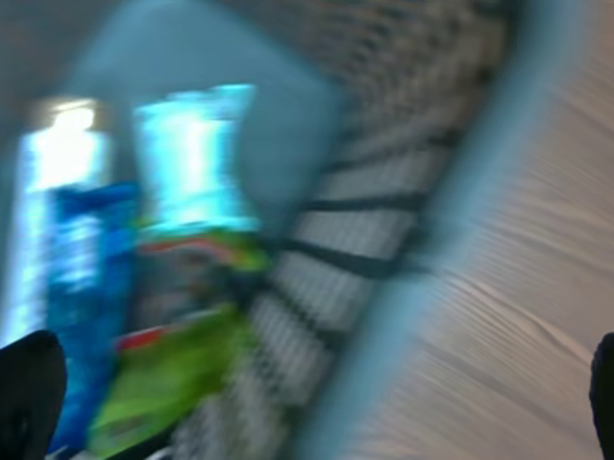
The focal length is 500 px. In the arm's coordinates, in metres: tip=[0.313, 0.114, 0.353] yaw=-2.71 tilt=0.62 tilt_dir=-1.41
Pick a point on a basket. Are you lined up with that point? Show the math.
Basket: at (386, 10)
Where the gripper would land if it went straight down: (245, 276)
Gap right in the image ≈ 0.071 m
Gap up in the image ≈ 0.164 m
Image right, in the arm's axes = (cos(yaw), sin(yaw)) = (cos(-2.71), sin(-2.71)) = (-0.908, -0.418)
Image up, in the arm's axes = (-sin(yaw), cos(yaw)) = (0.418, -0.908)
Move = gap right × image right + gap up × image up = 0.071 × (-0.908, -0.418) + 0.164 × (0.418, -0.908) = (0.004, -0.179) m
New position = tip + move = (0.313, 0.114) + (0.004, -0.179) = (0.317, -0.065) m
Length of the move = √(0.004² + (-0.179)²) = 0.179 m
Lined up (within 0.02 m)? 0.179 ≥ 0.02, so no
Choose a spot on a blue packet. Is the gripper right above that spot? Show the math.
Blue packet: at (91, 266)
Where the gripper would land if it went straight down: (245, 276)
Gap right in the image ≈ -0.118 m
Gap up in the image ≈ 0.007 m
Image right, in the arm's axes = (cos(yaw), sin(yaw)) = (cos(-2.71), sin(-2.71)) = (-0.908, -0.418)
Image up, in the arm's axes = (-sin(yaw), cos(yaw)) = (0.418, -0.908)
Move = gap right × image right + gap up × image up = -0.118 × (-0.908, -0.418) + 0.007 × (0.418, -0.908) = (0.110, 0.043) m
New position = tip + move = (0.313, 0.114) + (0.110, 0.043) = (0.423, 0.157) m
Length of the move = √(0.110² + 0.043²) = 0.118 m
Lined up (within 0.02 m)? 0.118 ≥ 0.02, so no
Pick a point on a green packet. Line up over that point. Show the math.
Green packet: at (173, 369)
Where the gripper would land if it went straight down: (245, 276)
Gap right in the image ≈ -0.054 m
Gap up in the image ≈ -0.073 m
Image right, in the arm's axes = (cos(yaw), sin(yaw)) = (cos(-2.71), sin(-2.71)) = (-0.908, -0.418)
Image up, in the arm's axes = (-sin(yaw), cos(yaw)) = (0.418, -0.908)
Move = gap right × image right + gap up × image up = -0.054 × (-0.908, -0.418) + (-0.073) × (0.418, -0.908) = (0.019, 0.089) m
New position = tip + move = (0.313, 0.114) + (0.019, 0.089) = (0.332, 0.203) m
Length of the move = √(0.019² + 0.089²) = 0.091 m
Lined up to begin with (within 0.02 m)? 0.091 ≥ 0.02, so no
